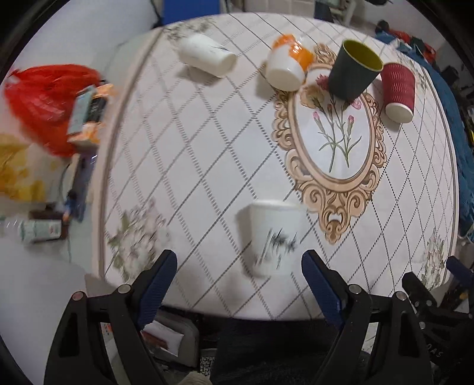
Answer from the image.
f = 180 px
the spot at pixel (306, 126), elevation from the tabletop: 0 cm.
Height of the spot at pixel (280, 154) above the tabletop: 0 cm.
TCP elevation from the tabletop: 13 cm.
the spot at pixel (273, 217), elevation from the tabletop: 7 cm.
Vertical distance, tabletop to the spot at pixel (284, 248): 6 cm.
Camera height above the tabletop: 26 cm.
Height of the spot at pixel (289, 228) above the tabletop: 6 cm.
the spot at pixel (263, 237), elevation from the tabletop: 6 cm.
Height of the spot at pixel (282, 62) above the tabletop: 6 cm.
